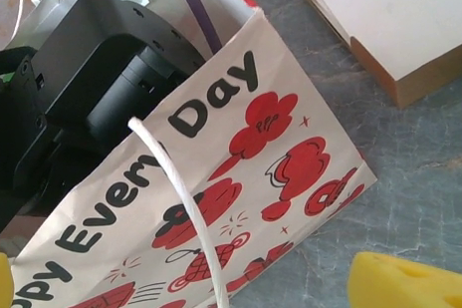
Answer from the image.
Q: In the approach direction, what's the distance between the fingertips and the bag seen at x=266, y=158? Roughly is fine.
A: around 0.11 m
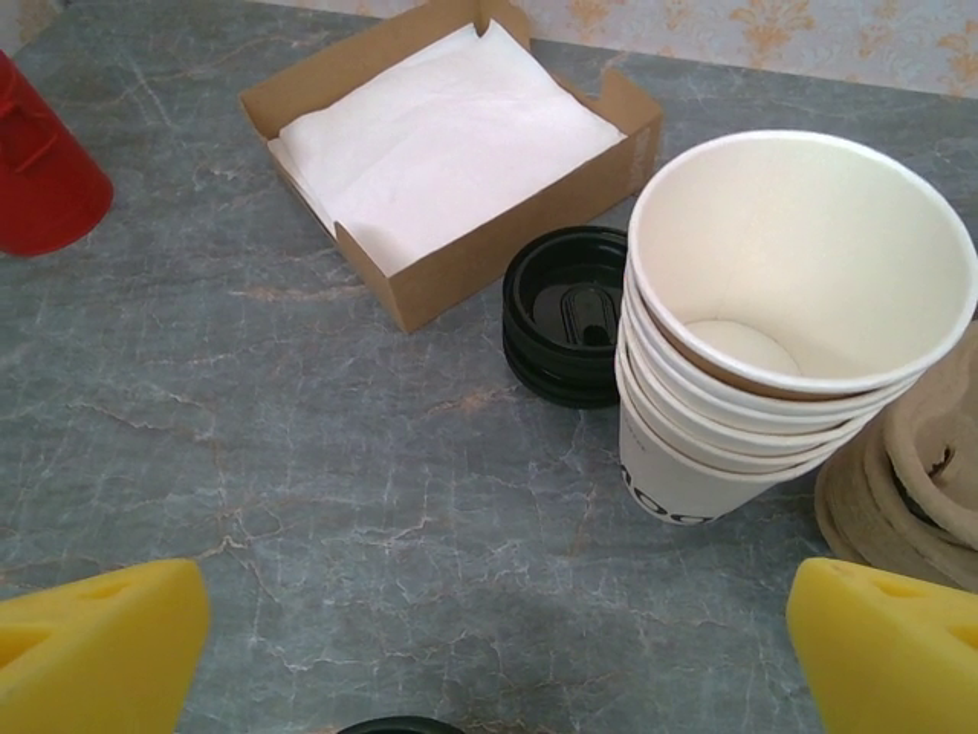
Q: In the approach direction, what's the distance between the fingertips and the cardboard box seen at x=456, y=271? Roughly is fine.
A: around 0.27 m
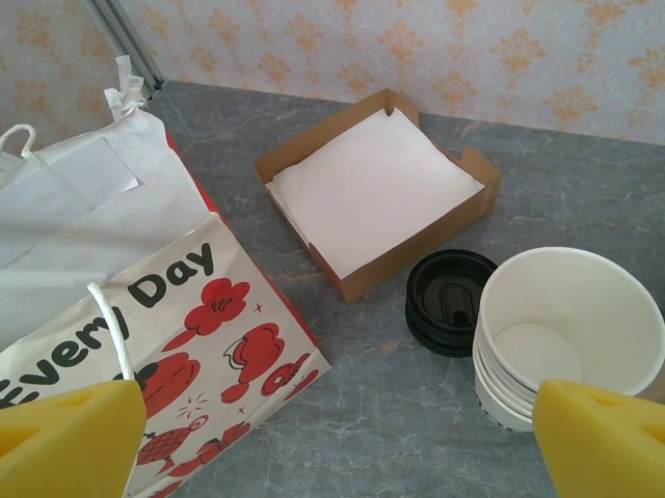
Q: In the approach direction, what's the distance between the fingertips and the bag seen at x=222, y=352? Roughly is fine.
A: around 0.13 m
